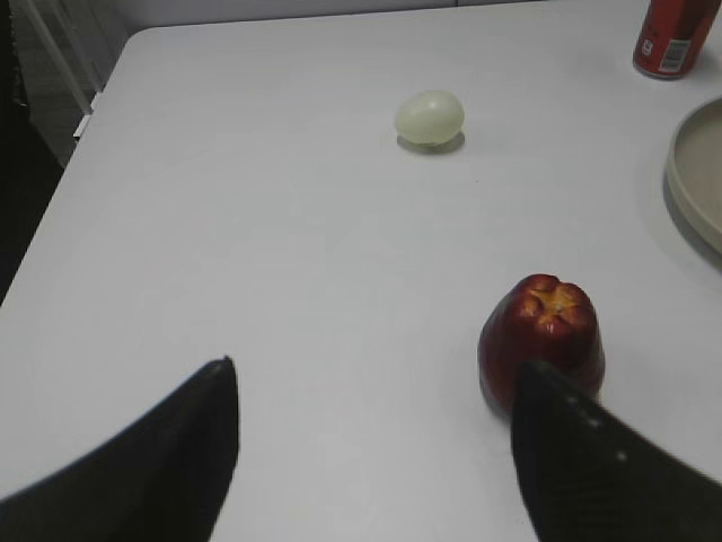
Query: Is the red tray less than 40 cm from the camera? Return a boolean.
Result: not in this picture
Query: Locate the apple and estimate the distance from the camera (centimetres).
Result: (542, 340), 28.3 cm
